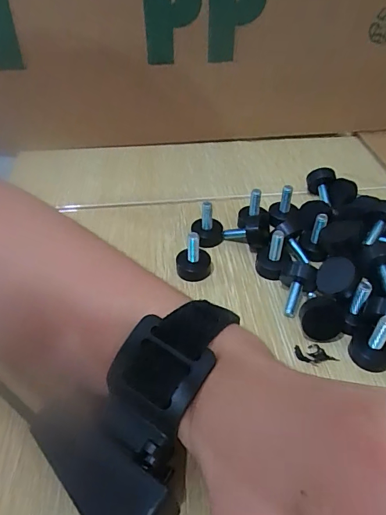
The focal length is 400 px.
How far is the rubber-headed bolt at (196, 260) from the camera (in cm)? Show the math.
Endpoints: (193, 232), (193, 282)
Actual span ≈ 3.5 cm
Apparent span = 282 − 232 = 50 px
Distance from the camera = focal length × actual span / apparent span = 400 × 3.5 / 50 = 28.0 cm
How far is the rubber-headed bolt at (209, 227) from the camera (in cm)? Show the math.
Endpoints: (207, 201), (207, 248)
Actual span ≈ 3.5 cm
Apparent span = 248 − 201 = 47 px
Distance from the camera = focal length × actual span / apparent span = 400 × 3.5 / 47 = 29.8 cm
